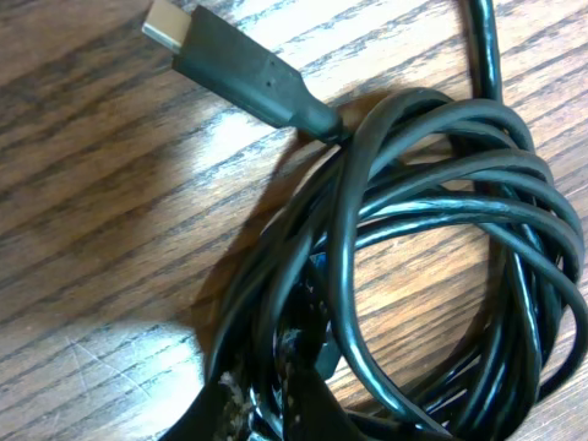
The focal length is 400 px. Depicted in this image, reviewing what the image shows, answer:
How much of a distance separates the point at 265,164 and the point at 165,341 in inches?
1.92

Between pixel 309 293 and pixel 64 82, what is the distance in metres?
0.063

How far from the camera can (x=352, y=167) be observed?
0.242 feet

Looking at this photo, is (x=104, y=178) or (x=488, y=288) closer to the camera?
(x=104, y=178)

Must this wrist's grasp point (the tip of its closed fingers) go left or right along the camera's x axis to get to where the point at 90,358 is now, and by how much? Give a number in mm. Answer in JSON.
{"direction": "left", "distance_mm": 40}

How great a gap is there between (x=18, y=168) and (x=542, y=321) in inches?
5.78

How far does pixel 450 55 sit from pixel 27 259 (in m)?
0.100

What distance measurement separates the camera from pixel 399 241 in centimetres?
11.1

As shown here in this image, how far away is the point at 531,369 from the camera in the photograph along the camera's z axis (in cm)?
12.9

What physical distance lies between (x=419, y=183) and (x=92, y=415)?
9.6cm

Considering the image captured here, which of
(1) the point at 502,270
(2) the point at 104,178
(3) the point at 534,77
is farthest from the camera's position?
(1) the point at 502,270

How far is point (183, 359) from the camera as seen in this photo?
9.9cm

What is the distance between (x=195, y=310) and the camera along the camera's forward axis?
0.309 ft

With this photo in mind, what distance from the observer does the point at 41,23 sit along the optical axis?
0.061 meters

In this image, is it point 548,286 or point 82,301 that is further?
point 548,286

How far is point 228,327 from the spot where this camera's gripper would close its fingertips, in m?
0.016

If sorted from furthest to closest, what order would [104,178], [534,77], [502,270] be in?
1. [502,270]
2. [534,77]
3. [104,178]

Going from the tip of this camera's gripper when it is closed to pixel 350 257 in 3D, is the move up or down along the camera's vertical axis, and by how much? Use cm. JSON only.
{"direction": "up", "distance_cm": 2.7}

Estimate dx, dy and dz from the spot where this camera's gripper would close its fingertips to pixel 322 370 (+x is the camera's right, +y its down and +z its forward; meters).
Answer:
(0.013, 0.003, 0.002)

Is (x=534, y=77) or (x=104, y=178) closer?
(x=104, y=178)

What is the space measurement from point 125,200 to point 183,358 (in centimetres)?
4.5

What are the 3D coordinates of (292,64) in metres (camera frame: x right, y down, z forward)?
(0.000, -0.031, 0.079)

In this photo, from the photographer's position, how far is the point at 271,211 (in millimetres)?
91

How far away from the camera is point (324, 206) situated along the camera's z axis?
0.269 feet

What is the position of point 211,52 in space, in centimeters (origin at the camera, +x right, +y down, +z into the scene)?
(-1.4, -2.9, 6.7)

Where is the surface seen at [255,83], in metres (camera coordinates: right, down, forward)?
(-0.007, -0.025, 0.071)

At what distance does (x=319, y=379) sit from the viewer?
73 mm
